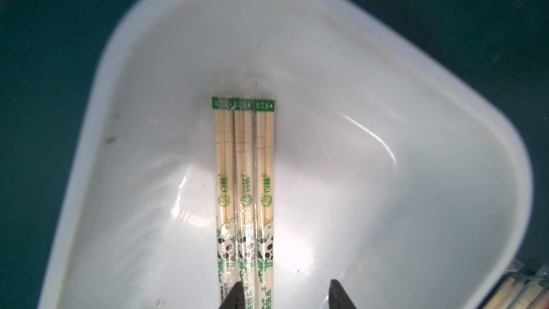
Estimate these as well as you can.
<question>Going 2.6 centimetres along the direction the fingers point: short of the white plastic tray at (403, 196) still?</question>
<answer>Yes</answer>
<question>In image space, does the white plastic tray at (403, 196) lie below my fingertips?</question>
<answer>No</answer>
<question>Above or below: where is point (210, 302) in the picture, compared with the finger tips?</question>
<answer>Below</answer>
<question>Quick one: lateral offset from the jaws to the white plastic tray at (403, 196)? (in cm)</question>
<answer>8.2 centimetres right</answer>
